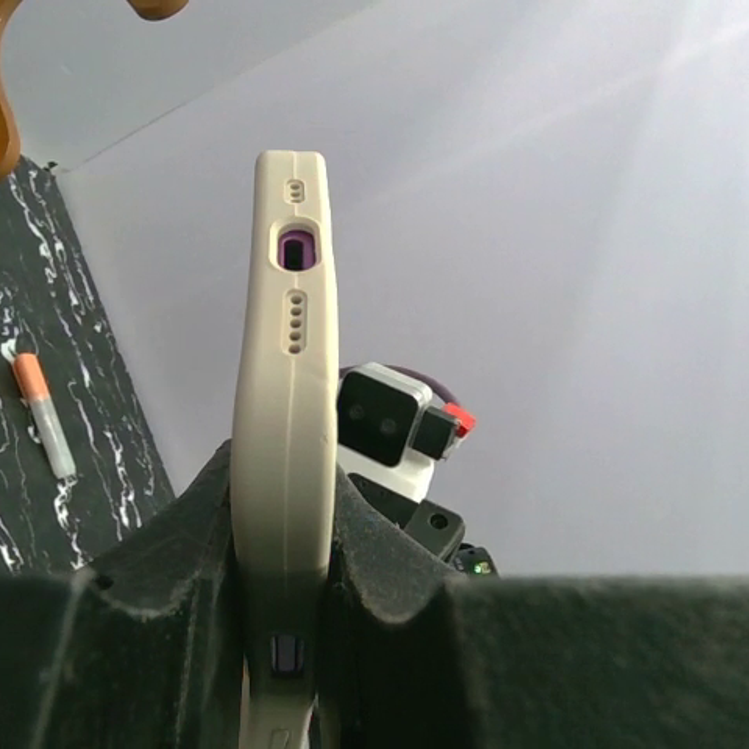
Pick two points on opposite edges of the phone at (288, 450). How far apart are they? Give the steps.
Physical size ~ 1.3 cm
Edges: (231, 449), (336, 451)
Size in pixels = sqrt((336 - 231)**2 + (451 - 449)**2) = 105 px
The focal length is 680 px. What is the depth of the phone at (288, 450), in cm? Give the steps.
Depth = focal length * physical size / size in pixels = 680 * 1.3 / 105 = 8.4 cm
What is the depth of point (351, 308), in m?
0.83
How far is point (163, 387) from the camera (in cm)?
87.7
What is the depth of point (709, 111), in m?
0.73
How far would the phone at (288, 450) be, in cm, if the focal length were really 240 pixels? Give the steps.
Depth = focal length * physical size / size in pixels = 240 * 1.3 / 105 = 3.0 cm
